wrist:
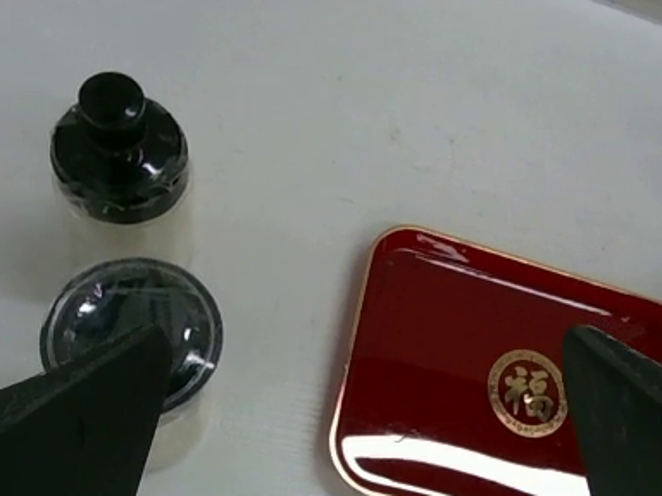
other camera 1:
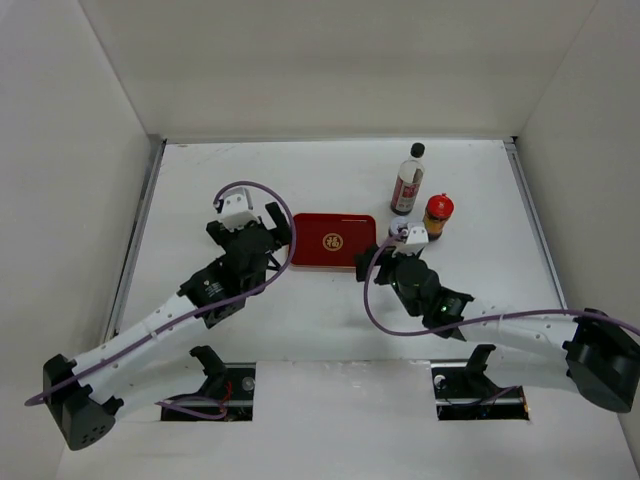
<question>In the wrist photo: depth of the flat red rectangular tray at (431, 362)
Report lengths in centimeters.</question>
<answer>40.5 centimetres</answer>
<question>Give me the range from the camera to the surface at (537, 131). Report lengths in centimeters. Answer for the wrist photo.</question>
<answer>50.7 centimetres</answer>
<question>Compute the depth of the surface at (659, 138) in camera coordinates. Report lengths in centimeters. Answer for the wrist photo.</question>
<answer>53.3 centimetres</answer>
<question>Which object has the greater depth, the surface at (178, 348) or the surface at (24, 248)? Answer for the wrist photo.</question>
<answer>the surface at (24, 248)</answer>
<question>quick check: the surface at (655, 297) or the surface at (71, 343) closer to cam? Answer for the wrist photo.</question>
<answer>the surface at (71, 343)</answer>
